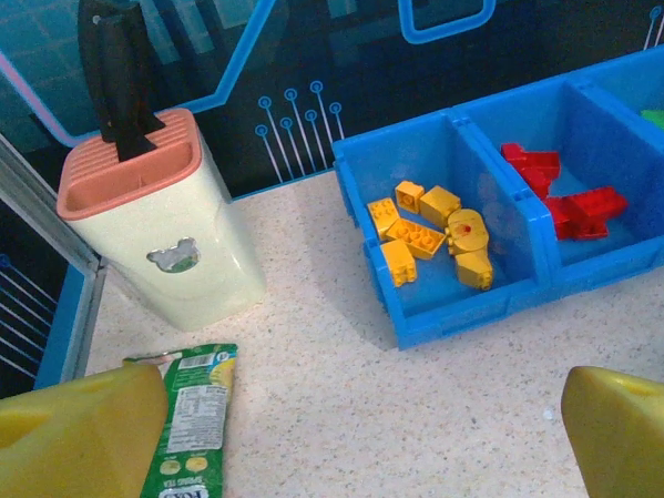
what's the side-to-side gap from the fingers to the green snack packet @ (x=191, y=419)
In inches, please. 6 in left
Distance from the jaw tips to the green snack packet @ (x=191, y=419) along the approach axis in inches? 8 in
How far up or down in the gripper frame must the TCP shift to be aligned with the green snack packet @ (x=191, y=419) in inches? 11 in down
